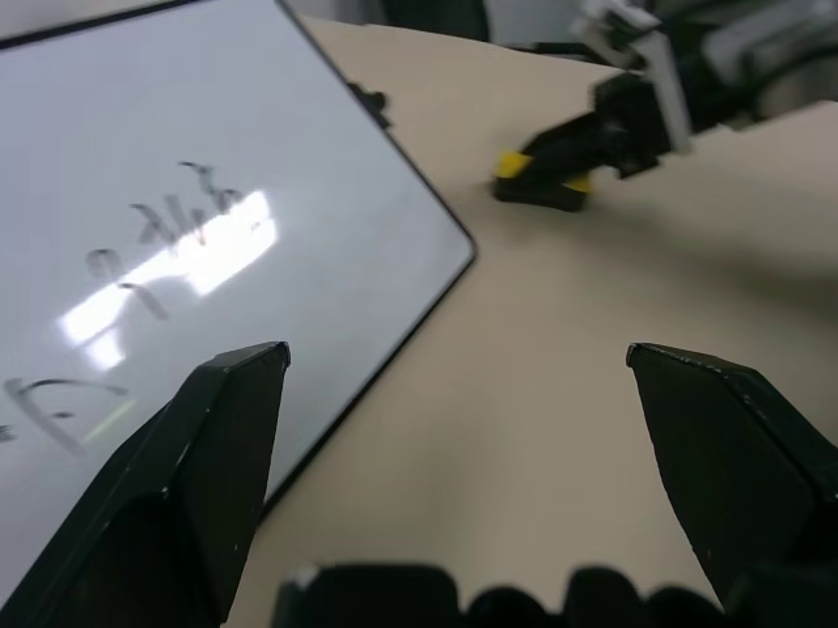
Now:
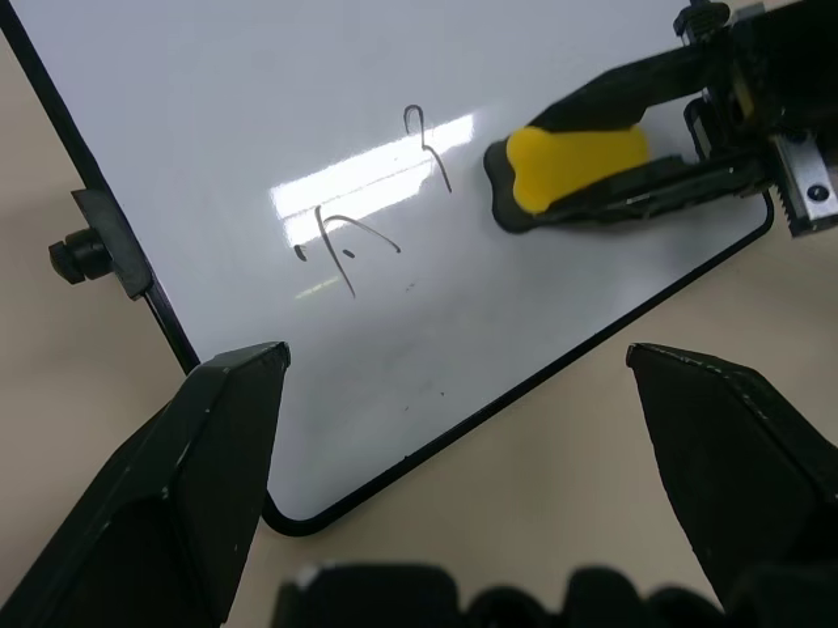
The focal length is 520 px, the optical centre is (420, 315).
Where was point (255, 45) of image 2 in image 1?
out of view
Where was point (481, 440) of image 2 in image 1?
[264, 541]
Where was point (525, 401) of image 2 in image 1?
[299, 487]
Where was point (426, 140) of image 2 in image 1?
[121, 283]
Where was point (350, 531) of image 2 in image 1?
out of view
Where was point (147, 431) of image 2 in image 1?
on the gripper
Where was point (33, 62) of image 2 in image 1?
out of view
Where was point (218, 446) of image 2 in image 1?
on the gripper
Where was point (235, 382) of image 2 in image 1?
on the gripper
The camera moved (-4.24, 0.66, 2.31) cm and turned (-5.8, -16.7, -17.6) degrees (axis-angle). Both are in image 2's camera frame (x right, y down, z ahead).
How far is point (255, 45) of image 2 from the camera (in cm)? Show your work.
In image 1: out of view, so can't triangulate
Estimated depth ≈ 16.2 cm
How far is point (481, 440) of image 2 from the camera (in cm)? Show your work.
In image 1: (264, 541)
Lens distortion: small
Without the rotation = (264, 541) rotated by (5.8, 16.7, 17.6) degrees = (373, 441)
Parallax in x = 373 - 481 = -108 px
Pixels from centre = 373 - 420 = -47 px
Depth = (focal length * move right - pixels from centre * move ahead) / parallax = (520 * (-4.24) - (-47) * 2.31) / (-108) = (-2204.8 - (-108.57)) / (-108) = -2096.23 / (-108) = 19.4 cm
